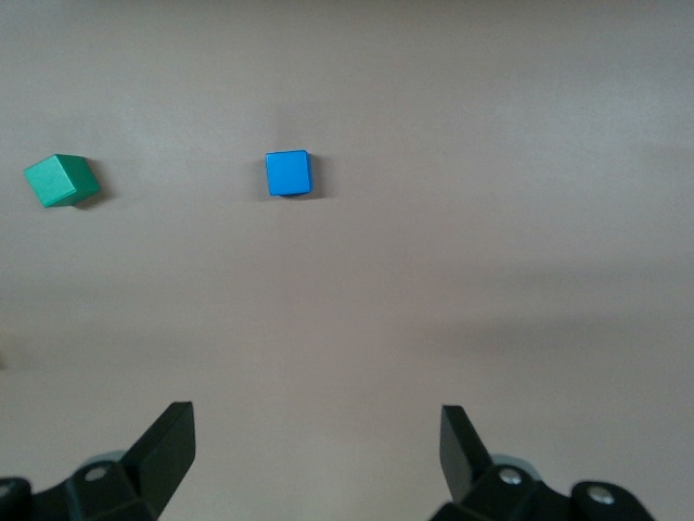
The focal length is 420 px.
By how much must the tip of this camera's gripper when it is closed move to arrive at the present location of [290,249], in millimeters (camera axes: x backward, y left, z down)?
(-399, 69, -77)

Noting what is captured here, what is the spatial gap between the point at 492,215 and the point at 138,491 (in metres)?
0.514

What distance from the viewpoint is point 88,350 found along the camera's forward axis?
594 millimetres

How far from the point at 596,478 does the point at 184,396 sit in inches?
24.26

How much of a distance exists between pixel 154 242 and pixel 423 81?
410 mm

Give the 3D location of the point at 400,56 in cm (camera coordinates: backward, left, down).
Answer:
(-51.7, -6.3, -25.4)

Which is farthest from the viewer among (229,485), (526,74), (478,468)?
(229,485)

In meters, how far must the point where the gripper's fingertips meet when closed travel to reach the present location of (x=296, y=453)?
0.509

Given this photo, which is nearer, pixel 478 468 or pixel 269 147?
pixel 478 468

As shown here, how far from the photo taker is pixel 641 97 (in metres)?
0.518

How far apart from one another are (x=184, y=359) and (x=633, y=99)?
68.5 centimetres

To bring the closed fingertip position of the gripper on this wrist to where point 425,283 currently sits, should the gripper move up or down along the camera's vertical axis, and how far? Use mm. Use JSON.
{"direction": "up", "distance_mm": 31}

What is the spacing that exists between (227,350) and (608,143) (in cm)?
57.5

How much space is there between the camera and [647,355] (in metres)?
0.577

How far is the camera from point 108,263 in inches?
22.47

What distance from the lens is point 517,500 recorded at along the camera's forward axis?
0.096 metres

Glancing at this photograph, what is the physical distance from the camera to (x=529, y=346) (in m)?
0.579

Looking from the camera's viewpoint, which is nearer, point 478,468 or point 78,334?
point 478,468

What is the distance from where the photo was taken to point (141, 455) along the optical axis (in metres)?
0.115

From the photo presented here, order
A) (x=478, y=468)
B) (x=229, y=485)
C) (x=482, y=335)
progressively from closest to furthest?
(x=478, y=468) < (x=482, y=335) < (x=229, y=485)

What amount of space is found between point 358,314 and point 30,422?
1.687ft

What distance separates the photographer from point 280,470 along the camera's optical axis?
62.2 cm

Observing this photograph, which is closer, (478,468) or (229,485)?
(478,468)

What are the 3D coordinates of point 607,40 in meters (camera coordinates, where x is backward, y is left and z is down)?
(-0.508, -0.315, -0.271)

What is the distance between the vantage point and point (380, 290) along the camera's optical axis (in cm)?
57.0

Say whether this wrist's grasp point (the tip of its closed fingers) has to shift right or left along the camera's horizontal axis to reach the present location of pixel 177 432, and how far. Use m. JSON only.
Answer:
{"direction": "left", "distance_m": 0.045}

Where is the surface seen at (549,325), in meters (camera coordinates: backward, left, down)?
(-0.573, -0.273, 0.086)
